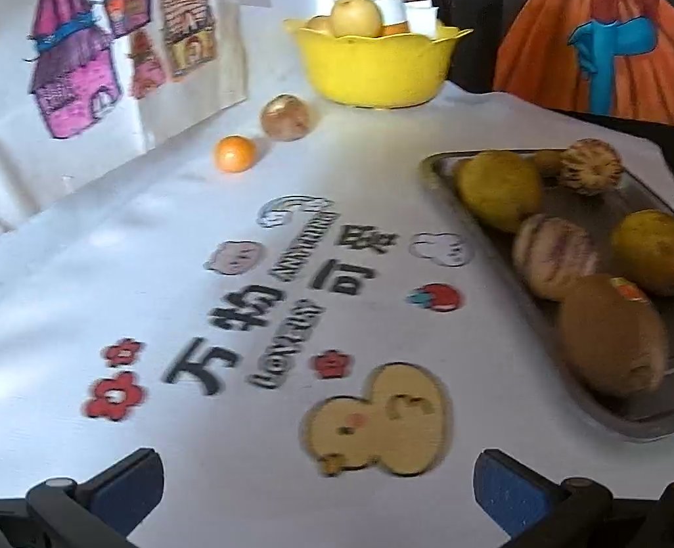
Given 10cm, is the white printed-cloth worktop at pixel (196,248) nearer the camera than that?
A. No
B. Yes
A.

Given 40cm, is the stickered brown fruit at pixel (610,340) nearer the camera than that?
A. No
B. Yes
B.

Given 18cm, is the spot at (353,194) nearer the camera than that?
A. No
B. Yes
A.

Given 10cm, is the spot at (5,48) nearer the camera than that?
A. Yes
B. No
B.

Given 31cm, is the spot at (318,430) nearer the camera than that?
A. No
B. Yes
B.

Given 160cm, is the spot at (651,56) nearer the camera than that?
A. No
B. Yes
B.

